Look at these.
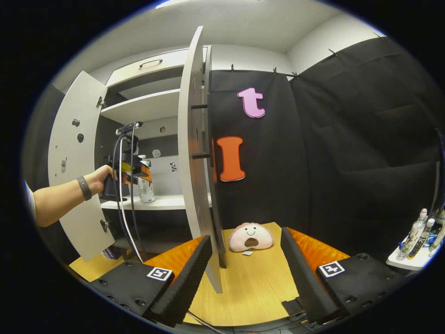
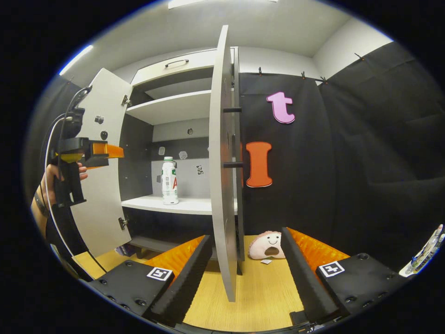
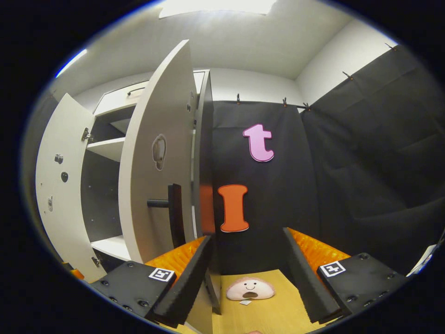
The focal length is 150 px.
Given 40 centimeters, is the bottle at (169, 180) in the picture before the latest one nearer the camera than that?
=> No
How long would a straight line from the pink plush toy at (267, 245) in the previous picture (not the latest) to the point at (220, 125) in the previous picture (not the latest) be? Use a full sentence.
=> The pink plush toy at (267, 245) in the previous picture (not the latest) and the point at (220, 125) in the previous picture (not the latest) are 69.1 centimeters apart.
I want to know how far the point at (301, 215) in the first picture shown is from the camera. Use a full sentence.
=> Looking through the camera, the point at (301, 215) in the first picture shown is about 84.3 centimeters away.
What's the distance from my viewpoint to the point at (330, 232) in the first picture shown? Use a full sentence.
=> The distance between the lens and the point at (330, 232) in the first picture shown is 64.7 centimeters.
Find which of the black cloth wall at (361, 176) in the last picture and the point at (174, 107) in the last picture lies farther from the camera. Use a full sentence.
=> Looking at the black cloth wall at (361, 176) in the last picture and the point at (174, 107) in the last picture, the one further back is the black cloth wall at (361, 176) in the last picture.
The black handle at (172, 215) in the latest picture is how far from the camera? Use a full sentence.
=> In camera coordinates, the black handle at (172, 215) in the latest picture has a depth of 12.7 centimeters.
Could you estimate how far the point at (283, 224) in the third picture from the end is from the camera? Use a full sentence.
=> The depth at the point at (283, 224) in the third picture from the end is 85.7 centimeters.
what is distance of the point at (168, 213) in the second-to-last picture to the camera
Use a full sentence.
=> The point at (168, 213) in the second-to-last picture sits 78.9 centimeters from the camera.
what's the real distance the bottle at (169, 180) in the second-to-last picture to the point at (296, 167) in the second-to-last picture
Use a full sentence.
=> The 3D distance between the bottle at (169, 180) in the second-to-last picture and the point at (296, 167) in the second-to-last picture comes to 65.7 centimeters.
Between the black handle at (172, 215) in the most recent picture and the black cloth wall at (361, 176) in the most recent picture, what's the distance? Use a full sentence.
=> As the crow flies, the black handle at (172, 215) in the most recent picture to the black cloth wall at (361, 176) in the most recent picture is 77.2 centimeters.
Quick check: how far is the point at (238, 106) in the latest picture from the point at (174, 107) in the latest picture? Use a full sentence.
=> The direct distance between the point at (238, 106) in the latest picture and the point at (174, 107) in the latest picture works out to 73.2 centimeters.
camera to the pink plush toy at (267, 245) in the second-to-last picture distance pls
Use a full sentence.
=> The camera is separated from the pink plush toy at (267, 245) in the second-to-last picture by 61.3 centimeters.
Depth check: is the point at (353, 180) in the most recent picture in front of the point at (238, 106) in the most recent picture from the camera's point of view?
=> Yes
